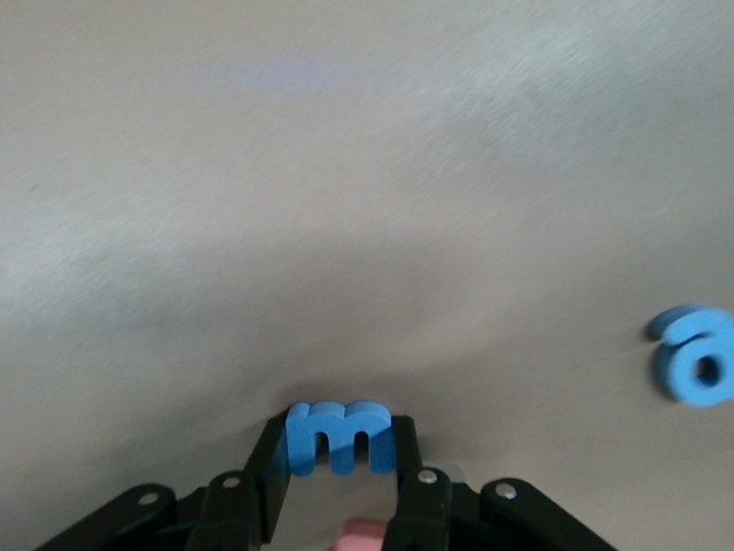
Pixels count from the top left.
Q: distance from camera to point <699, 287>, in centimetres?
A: 14.6
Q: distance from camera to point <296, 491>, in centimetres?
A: 16.1
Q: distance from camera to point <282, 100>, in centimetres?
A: 13.8
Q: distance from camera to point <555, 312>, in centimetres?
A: 14.8
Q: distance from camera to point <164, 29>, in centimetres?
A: 13.5
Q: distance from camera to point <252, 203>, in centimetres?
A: 14.4
